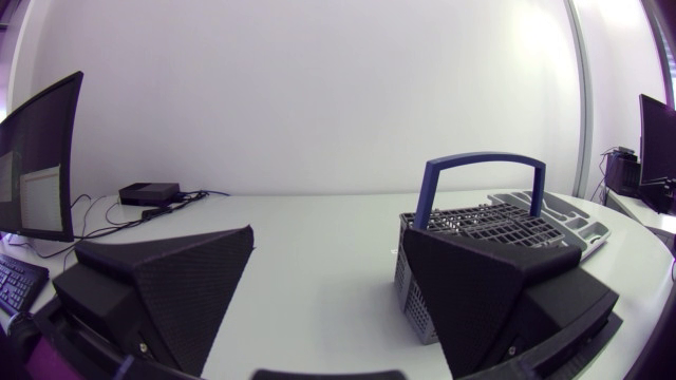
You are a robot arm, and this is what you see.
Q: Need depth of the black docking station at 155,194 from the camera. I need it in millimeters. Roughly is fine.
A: 644 millimeters
